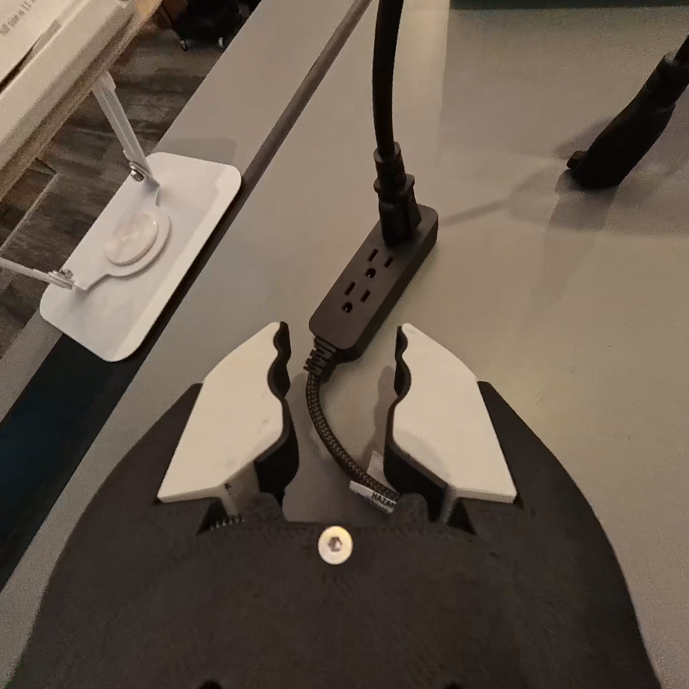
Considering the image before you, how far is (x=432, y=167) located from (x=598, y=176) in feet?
0.368

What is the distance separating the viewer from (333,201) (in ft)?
0.839

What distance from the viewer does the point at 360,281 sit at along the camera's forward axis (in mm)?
196

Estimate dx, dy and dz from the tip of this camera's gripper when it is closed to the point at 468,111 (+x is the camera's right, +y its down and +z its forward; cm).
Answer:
(10.7, -19.1, 10.3)

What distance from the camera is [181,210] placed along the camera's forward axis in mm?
299

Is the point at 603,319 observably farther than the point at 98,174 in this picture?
No

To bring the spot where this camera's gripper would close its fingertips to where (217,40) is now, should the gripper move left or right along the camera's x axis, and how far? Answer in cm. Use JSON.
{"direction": "left", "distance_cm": 77.2}

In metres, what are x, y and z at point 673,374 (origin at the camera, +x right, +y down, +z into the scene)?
(0.178, 0.016, 0.156)

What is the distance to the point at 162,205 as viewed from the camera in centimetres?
31.1

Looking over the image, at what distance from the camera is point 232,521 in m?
0.066

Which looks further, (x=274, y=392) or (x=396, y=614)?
(x=274, y=392)

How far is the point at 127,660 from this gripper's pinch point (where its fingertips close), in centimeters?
12.1

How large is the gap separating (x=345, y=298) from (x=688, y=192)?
22.6 cm

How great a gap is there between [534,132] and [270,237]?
0.747ft

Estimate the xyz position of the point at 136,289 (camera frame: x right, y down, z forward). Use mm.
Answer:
(-202, -53, 281)

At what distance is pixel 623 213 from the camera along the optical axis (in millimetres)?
189

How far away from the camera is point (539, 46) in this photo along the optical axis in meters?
0.249

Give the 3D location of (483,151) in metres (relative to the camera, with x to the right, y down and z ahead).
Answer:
(0.112, -0.154, 0.231)

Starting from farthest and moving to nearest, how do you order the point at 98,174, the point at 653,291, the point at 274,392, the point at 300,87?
the point at 98,174, the point at 300,87, the point at 653,291, the point at 274,392

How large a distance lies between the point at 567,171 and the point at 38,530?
48.7 cm

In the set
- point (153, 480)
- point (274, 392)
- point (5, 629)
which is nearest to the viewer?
point (153, 480)

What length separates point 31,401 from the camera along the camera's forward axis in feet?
0.907

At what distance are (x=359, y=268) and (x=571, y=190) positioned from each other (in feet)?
0.522

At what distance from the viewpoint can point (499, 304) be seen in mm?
192

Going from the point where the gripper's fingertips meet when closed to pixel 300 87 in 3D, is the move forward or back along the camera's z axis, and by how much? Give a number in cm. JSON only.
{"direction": "forward", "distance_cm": 17.4}

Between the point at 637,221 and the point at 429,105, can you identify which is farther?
the point at 429,105

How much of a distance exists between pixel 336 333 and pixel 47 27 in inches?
8.78
